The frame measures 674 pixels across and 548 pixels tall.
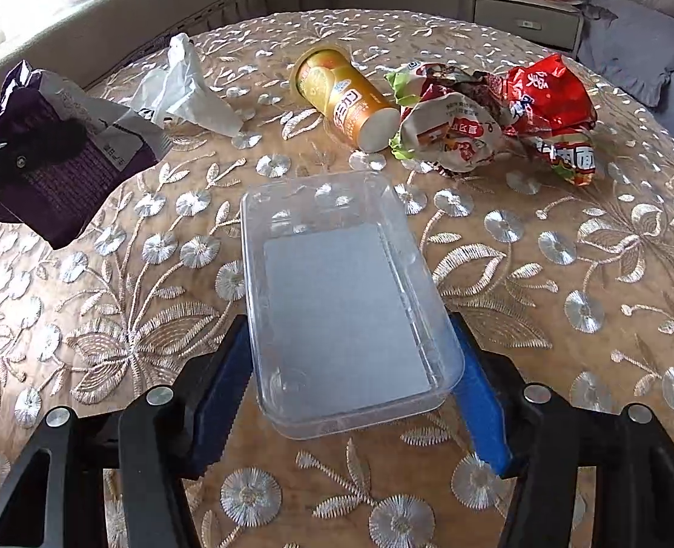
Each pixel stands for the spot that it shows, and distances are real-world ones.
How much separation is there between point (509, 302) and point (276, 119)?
0.737 feet

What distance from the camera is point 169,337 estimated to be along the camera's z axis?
17.1cm

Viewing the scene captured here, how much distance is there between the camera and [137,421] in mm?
68

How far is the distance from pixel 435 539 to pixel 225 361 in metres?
0.102

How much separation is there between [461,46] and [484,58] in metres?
0.043

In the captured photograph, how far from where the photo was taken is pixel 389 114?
0.720ft

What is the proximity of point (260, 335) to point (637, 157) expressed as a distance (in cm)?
32.8

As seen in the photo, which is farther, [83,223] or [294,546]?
[83,223]

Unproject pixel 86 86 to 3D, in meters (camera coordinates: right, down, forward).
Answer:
(-0.396, -0.277, 0.429)

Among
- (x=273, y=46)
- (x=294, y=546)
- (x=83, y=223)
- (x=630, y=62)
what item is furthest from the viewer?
(x=630, y=62)

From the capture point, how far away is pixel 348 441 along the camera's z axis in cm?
13.9

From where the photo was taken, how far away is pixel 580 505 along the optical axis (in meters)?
0.106

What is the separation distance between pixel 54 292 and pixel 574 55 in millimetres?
1664

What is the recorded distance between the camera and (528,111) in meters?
0.206

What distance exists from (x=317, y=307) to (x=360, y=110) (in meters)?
0.148

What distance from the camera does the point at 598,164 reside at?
0.229 metres

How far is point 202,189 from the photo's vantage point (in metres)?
0.234

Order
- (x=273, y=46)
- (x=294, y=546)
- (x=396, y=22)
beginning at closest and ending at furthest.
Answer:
1. (x=294, y=546)
2. (x=273, y=46)
3. (x=396, y=22)

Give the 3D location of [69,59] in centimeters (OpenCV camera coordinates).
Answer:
(-40.8, -30.4, 38.1)

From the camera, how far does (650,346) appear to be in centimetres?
14.1

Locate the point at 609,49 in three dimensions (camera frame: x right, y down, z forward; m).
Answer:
(0.922, -0.725, 0.827)

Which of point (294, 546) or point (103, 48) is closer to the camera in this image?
point (294, 546)

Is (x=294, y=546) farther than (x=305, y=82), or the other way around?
(x=305, y=82)
